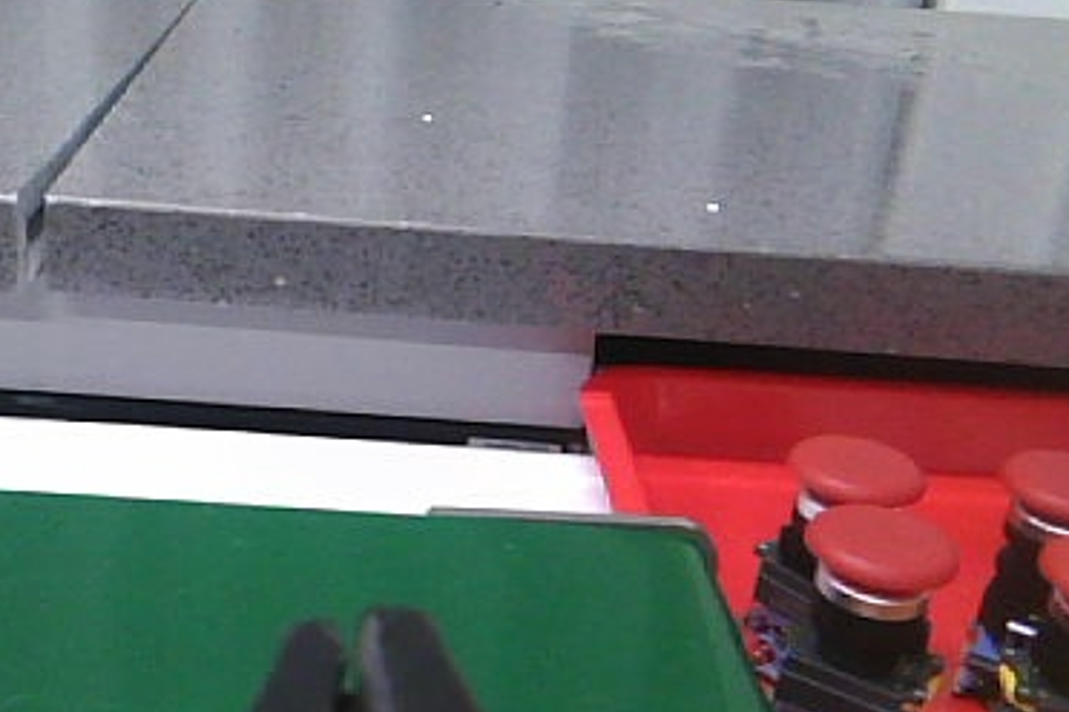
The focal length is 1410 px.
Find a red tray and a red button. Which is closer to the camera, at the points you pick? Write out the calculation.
Red tray: at (691, 443), depth ≈ 57.0 cm
Red button: at (889, 552), depth ≈ 36.5 cm
Comparison: 36.5 < 57.0
Answer: red button
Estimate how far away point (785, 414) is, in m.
0.565
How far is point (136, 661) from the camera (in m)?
0.319
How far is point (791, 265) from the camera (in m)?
0.527
